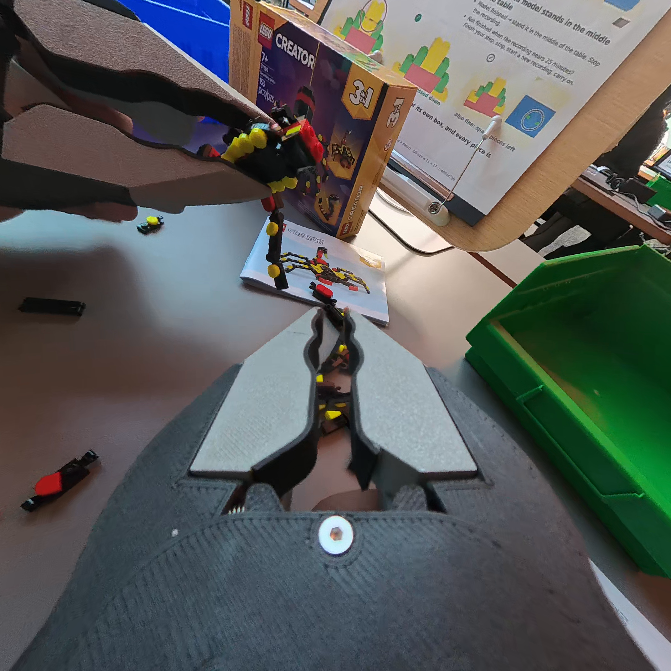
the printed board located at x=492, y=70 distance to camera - 0.26 meters.
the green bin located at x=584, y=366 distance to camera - 0.33 meters.
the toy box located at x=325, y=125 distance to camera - 0.26 meters.
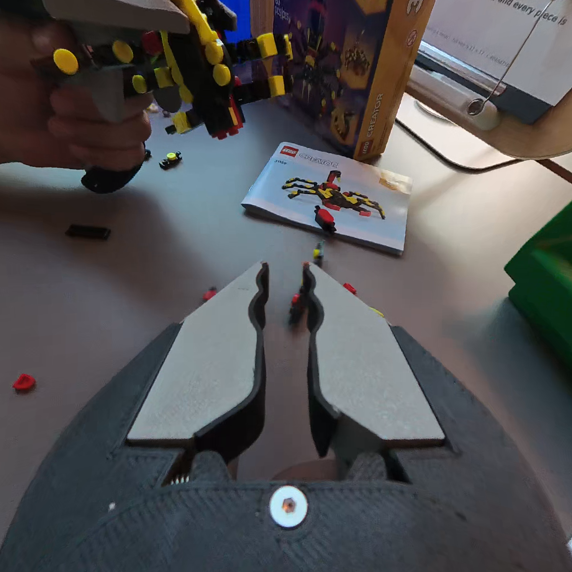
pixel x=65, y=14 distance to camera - 0.13 meters.
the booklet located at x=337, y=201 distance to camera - 0.27 meters.
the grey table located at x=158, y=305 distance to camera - 0.20 meters.
